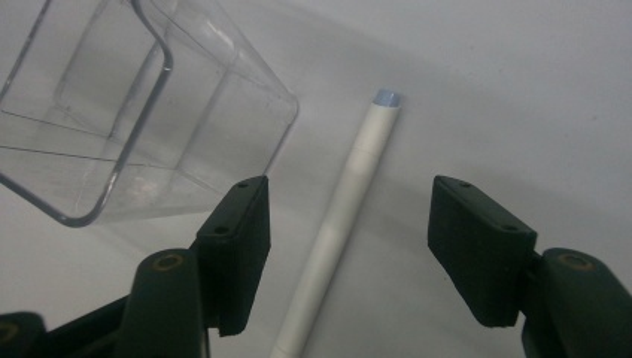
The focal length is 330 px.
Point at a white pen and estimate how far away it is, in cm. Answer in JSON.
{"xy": [339, 227], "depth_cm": 13.7}
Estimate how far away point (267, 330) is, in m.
0.15
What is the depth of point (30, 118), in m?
0.18
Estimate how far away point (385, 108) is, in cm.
13.4
